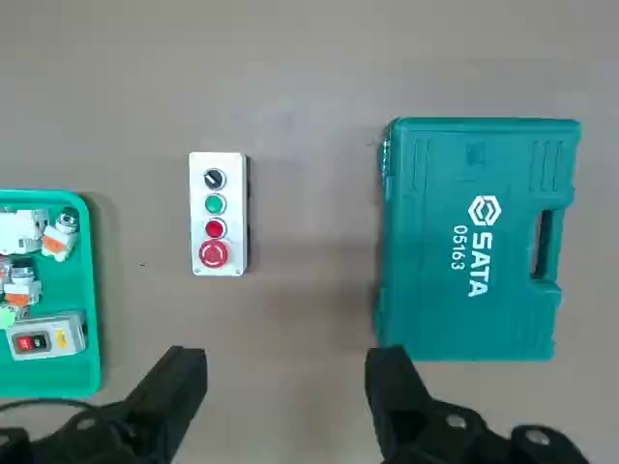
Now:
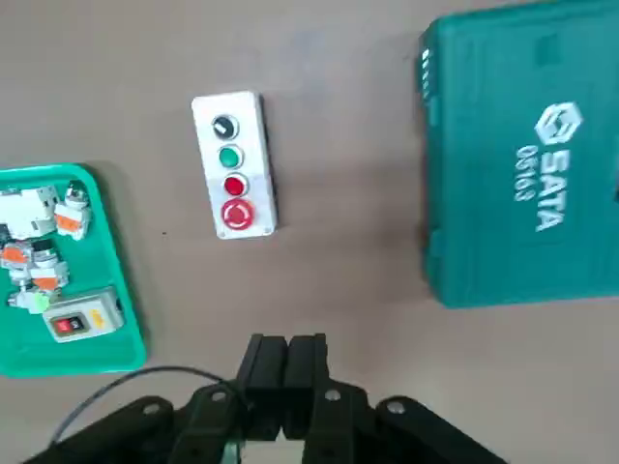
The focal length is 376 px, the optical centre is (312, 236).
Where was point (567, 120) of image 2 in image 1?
[491, 208]
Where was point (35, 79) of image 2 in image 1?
[54, 117]
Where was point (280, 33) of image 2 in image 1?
[271, 110]
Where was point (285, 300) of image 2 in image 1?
[245, 340]
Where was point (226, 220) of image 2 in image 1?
[203, 258]
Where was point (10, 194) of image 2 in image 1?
[4, 212]
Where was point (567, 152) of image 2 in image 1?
[490, 234]
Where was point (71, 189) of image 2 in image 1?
[64, 215]
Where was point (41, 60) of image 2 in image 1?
[63, 103]
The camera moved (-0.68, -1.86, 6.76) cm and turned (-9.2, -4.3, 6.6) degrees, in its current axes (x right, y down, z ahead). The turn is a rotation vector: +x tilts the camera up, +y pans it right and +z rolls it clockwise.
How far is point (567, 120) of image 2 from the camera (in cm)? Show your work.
In image 1: (491, 208)
Lens distortion: small
With the camera's turn undone = (491, 208) rotated by (9.2, 4.3, -6.6) degrees = (525, 120)
Parallax in x = 525 − 567 = -42 px
Pixels from centre = 525 − 312 = 213 px
Depth = (focal length × move right − pixels from centre × move ahead) ÷ parallax = (376 × (-0.68) − 213 × 6.76) ÷ (-42) = (-255.68 − 1439.88) ÷ (-42) = -1695.56 ÷ (-42) = 40.4 cm
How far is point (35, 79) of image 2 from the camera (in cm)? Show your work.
In image 1: (54, 117)
Lens distortion: small
With the camera's turn undone = (54, 117) rotated by (9.2, 4.3, -6.6) degrees = (65, 85)
Parallax in x = 65 − 35 = 30 px
Pixels from centre = 65 − 312 = -247 px
Depth = (focal length × move right − pixels from centre × move ahead) ÷ parallax = (376 × (-0.68) − (-247) × 6.76) ÷ 30 = (-255.68 − (-1669.72)) ÷ 30 = 1414.04 ÷ 30 = 47.1 cm
